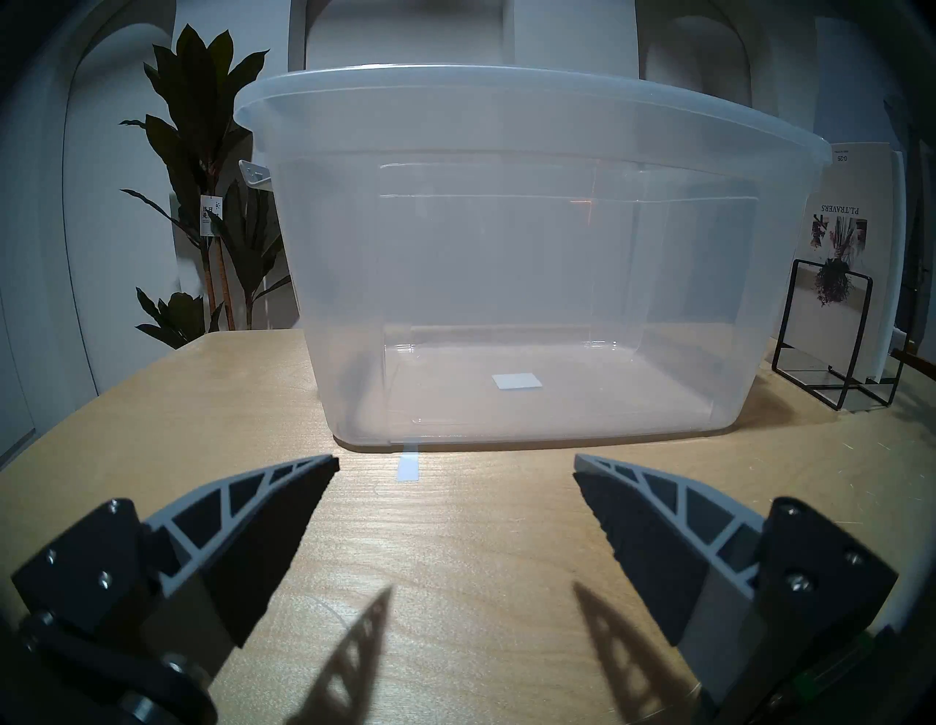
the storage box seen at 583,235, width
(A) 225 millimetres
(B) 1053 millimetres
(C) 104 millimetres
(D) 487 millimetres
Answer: A
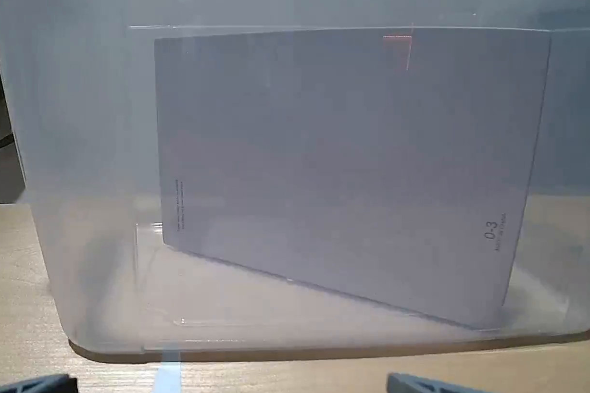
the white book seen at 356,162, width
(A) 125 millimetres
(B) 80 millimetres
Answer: A
